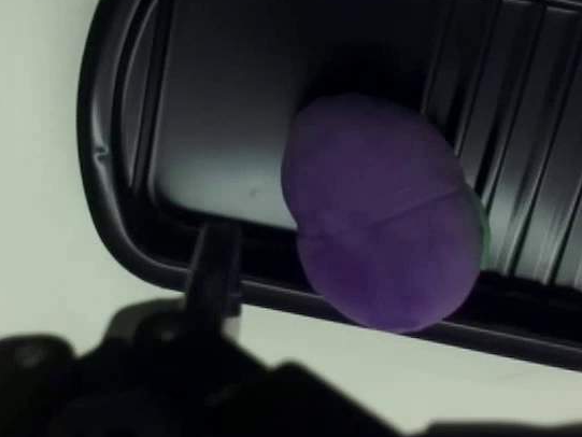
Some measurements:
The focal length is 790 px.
the purple plush toy grip opening = 6.3cm
